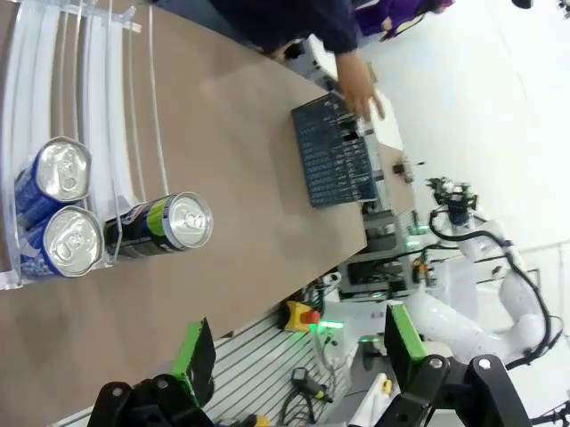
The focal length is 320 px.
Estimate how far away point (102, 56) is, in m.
0.360
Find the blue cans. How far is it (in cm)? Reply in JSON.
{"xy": [56, 205], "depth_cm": 19.5}
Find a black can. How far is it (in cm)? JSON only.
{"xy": [165, 221], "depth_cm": 27.4}
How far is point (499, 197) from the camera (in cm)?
366.2
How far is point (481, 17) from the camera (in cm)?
341.1
